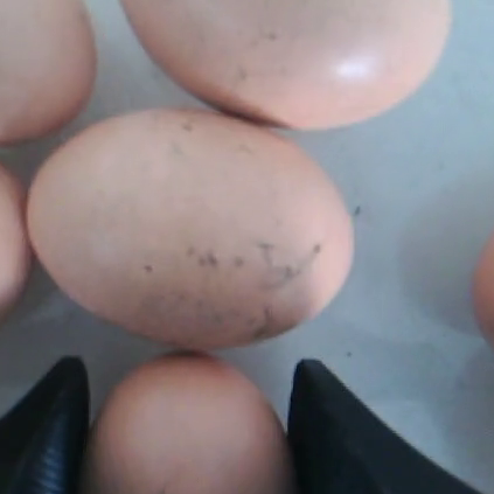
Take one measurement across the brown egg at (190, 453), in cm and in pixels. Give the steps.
True size ≈ 3.4 cm
Endpoints: (85, 453), (290, 453)
Size in pixels = 290 - 85 = 205 px
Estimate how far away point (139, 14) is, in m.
0.091
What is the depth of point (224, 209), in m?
0.083
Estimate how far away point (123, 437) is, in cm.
9.1
